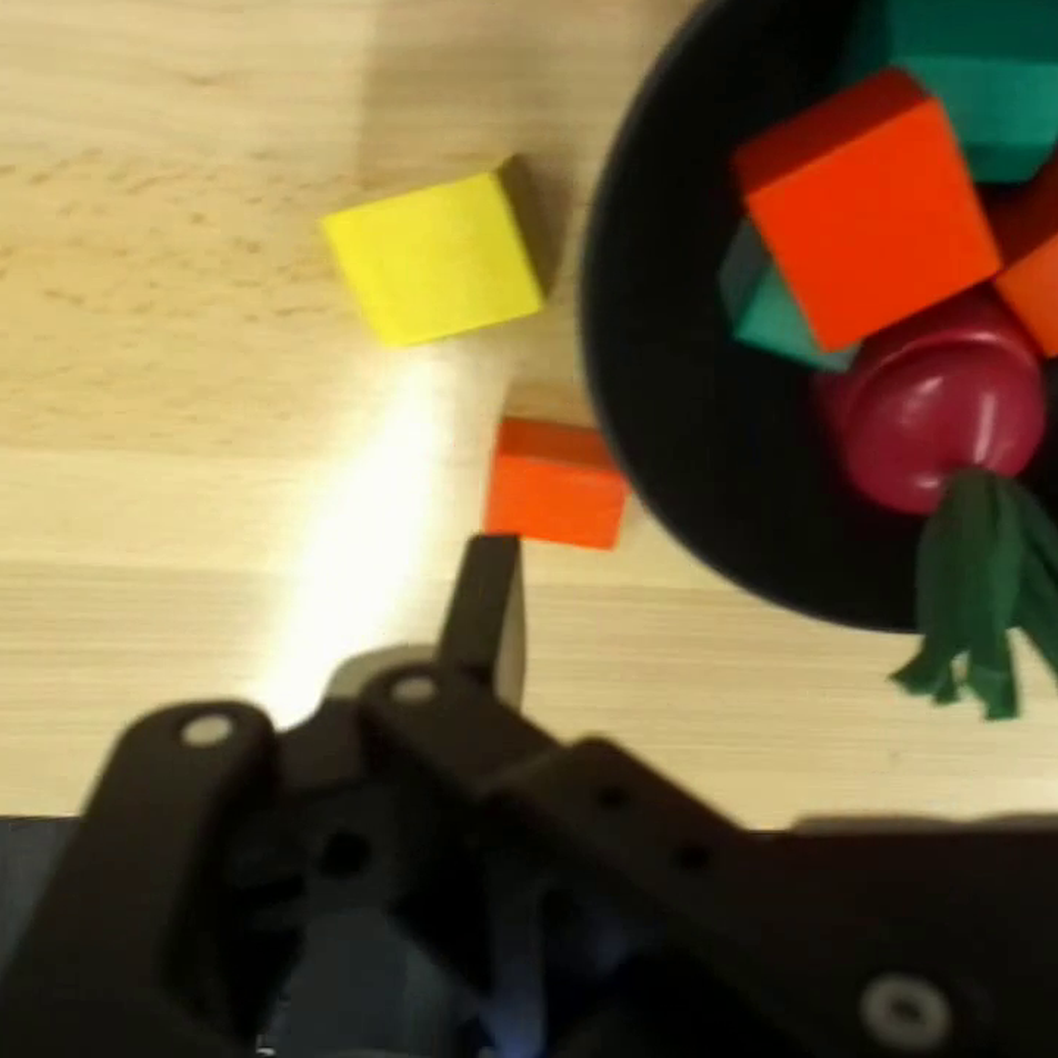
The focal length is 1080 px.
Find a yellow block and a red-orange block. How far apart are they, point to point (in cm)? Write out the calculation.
Yellow block: pixel (431, 244), depth: about 23.1 cm
Red-orange block: pixel (850, 174), depth: about 19.1 cm
Difference across the image: about 8.2 cm
Depth difference = 23.1 - 19.1 = 4.0 cm
Straight-line distance = sqrt(difference across the image^2 + depth difference^2) = sqrt(8.2^2 + 4.0^2) = 9.1 cm
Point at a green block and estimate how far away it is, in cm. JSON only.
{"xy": [757, 299], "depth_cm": 23.3}
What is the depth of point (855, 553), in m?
0.27
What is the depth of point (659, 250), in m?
0.23
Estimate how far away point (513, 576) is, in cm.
14.2
